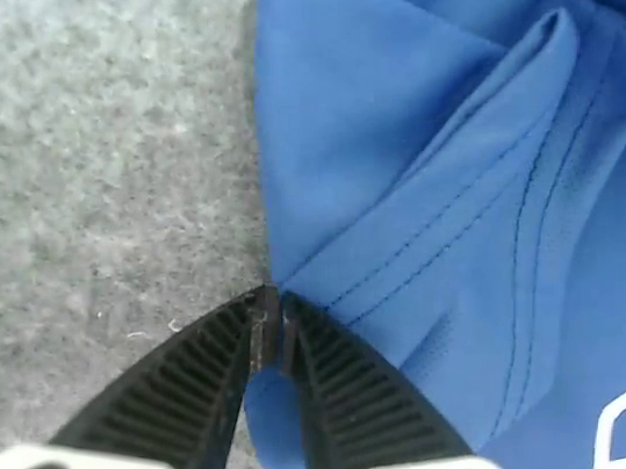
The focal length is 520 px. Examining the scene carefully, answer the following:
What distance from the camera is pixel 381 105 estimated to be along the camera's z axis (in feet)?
0.395

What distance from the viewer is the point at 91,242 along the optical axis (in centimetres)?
13.2

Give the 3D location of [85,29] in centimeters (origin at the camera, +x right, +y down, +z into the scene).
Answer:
(-5.0, -4.5, 11.7)

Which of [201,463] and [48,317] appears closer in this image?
[201,463]

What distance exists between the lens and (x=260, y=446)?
0.459 feet

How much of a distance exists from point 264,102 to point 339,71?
18 millimetres

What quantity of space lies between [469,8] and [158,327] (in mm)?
110

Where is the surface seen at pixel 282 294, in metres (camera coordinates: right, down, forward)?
(-0.007, 0.014, 0.127)

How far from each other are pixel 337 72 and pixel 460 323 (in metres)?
0.071

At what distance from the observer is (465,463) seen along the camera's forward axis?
0.077 m

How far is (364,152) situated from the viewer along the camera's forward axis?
0.123 m

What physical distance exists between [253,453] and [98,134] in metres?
0.099

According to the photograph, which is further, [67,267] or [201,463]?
[67,267]

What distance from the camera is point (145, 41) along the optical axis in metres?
0.119

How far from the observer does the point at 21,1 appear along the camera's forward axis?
0.377 ft

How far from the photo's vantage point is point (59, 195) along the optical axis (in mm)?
128

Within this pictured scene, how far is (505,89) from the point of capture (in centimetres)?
11.8

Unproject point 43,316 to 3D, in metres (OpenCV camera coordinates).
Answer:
(-0.069, 0.021, 0.138)

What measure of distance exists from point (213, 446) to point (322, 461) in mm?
18

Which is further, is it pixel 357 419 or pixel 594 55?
pixel 594 55

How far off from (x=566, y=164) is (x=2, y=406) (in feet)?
0.528
